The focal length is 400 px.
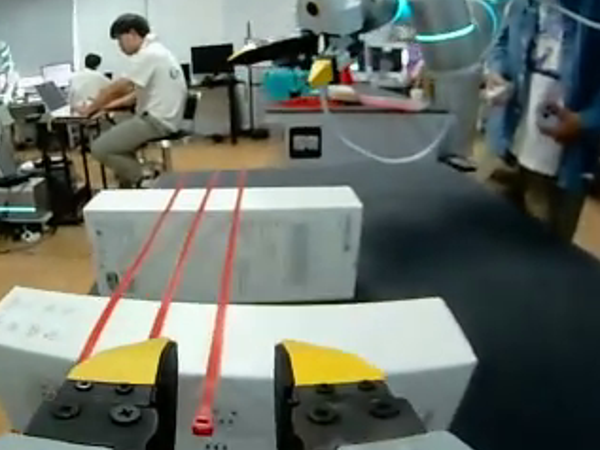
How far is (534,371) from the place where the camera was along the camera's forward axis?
309 mm

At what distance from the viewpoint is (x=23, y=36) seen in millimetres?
4376

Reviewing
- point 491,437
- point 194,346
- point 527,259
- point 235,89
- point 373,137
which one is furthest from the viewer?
point 235,89

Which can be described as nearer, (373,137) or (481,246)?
(481,246)

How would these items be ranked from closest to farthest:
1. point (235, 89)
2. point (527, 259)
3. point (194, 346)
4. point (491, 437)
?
point (194, 346) → point (491, 437) → point (527, 259) → point (235, 89)

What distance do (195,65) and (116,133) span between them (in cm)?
268.9

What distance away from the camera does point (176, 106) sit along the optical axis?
2.13 m

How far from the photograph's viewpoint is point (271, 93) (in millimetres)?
2045

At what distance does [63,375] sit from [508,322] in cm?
40.2

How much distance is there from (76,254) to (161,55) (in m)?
1.27

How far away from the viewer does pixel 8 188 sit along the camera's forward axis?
2.11 m

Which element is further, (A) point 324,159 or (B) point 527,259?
(A) point 324,159

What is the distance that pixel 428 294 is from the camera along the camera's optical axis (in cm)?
44.1

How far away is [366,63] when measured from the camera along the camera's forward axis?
503.8 centimetres

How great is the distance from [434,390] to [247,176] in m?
0.73

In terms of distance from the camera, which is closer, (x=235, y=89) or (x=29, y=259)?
(x=29, y=259)

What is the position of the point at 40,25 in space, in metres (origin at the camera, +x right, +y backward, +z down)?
(-3.681, -4.358, -2.835)

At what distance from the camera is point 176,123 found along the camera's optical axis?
217.2 cm

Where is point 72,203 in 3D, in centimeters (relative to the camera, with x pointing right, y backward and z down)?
(-155.1, -244.5, -11.7)

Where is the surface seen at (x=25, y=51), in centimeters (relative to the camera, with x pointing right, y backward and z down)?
(-399.2, -447.7, -249.0)

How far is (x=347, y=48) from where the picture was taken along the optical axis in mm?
511

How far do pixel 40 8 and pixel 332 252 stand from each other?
20.237 feet

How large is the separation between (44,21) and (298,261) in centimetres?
609.2
